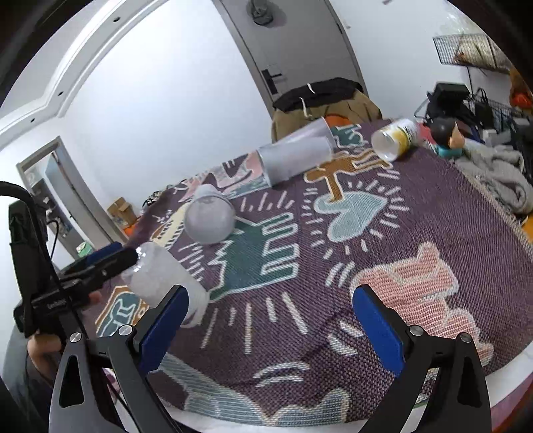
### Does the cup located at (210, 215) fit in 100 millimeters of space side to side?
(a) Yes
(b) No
a

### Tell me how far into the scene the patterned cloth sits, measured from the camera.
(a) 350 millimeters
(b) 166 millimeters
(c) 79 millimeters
b

